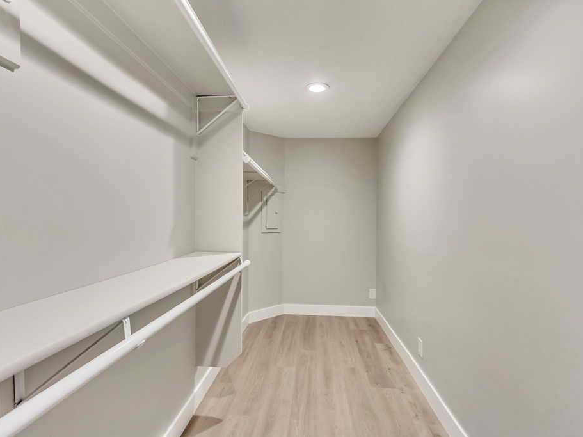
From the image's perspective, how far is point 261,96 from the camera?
2375mm

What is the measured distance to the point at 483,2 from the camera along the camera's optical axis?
1278 millimetres

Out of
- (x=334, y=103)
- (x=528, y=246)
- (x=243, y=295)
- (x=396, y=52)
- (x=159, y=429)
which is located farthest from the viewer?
(x=243, y=295)

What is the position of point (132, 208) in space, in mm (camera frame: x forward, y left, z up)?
(1105, 611, 39)

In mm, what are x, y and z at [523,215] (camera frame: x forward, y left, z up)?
(1044, -855, 12)

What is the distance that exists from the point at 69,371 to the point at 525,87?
5.77ft

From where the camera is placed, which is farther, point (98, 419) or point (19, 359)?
point (98, 419)

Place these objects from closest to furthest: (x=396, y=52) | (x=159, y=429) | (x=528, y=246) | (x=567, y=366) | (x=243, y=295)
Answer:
(x=567, y=366), (x=528, y=246), (x=159, y=429), (x=396, y=52), (x=243, y=295)

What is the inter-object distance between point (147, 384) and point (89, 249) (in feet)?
2.33

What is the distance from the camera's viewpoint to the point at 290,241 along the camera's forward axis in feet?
12.2

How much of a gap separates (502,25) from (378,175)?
236 centimetres

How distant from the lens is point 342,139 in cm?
366

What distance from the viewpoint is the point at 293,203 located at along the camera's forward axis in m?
3.71

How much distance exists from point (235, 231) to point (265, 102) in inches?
54.9

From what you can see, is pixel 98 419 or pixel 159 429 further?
pixel 159 429

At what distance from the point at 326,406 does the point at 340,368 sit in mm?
508

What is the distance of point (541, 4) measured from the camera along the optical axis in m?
0.96

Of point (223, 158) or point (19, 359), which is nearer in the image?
point (19, 359)

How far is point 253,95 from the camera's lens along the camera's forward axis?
2.35 metres

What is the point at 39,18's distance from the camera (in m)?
0.73

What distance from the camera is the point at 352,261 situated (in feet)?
12.0

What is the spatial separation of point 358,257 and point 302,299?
2.96 ft

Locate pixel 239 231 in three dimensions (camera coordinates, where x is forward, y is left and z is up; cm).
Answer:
(161, 29, -7)
